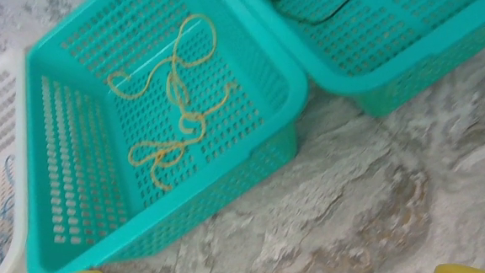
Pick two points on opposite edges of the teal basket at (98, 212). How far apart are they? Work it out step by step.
Actual size: about 25.4 cm
Edge pixels: (29, 190), (263, 26)
Size in pixels = sqrt((263 - 29)^2 + (190 - 26)^2) = 286 px
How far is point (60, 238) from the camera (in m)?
0.282
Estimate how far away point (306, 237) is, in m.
0.287
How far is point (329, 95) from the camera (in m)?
0.338
